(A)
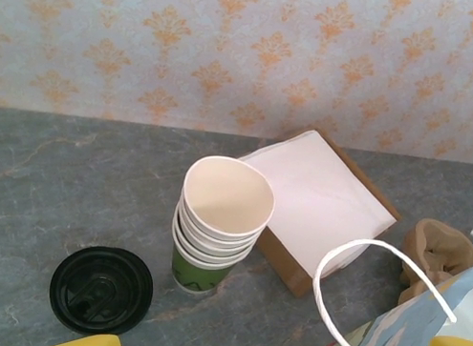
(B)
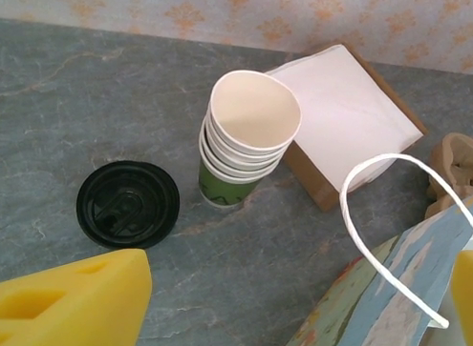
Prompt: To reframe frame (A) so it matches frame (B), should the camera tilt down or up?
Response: down

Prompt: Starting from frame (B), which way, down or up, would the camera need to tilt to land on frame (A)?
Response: up

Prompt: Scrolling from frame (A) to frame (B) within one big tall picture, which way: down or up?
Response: down

